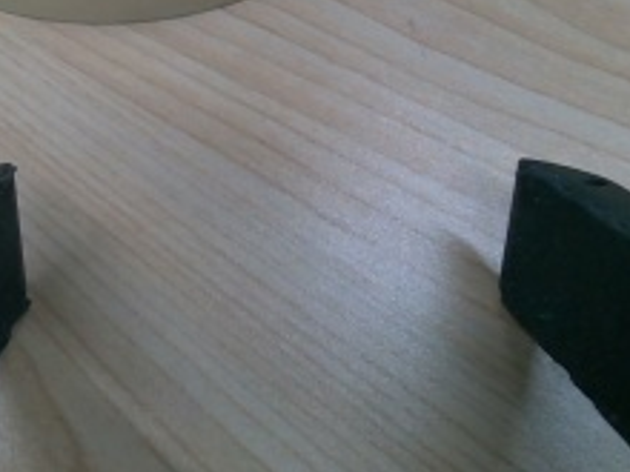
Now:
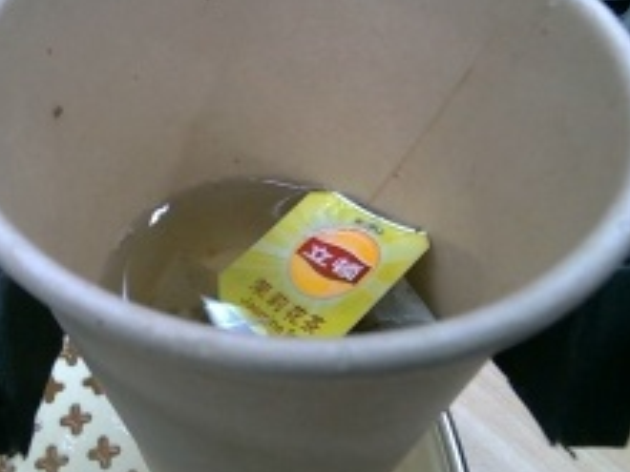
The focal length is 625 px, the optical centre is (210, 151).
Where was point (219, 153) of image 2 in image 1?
out of view
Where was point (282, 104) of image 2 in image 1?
out of view
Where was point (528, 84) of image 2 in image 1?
out of view
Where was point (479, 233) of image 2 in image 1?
out of view
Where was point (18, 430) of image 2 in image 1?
on the gripper
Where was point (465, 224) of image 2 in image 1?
out of view
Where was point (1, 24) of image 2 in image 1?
out of view
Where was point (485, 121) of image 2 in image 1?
out of view
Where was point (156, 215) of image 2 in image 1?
out of view
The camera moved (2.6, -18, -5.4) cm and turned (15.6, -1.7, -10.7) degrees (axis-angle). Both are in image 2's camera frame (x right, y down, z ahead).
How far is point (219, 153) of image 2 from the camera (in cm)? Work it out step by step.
Match in image 1: out of view, so can't triangulate
Depth by eye: about 13.1 cm
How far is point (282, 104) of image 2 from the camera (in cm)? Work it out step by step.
Match in image 1: out of view, so can't triangulate
Depth by eye: about 12.1 cm
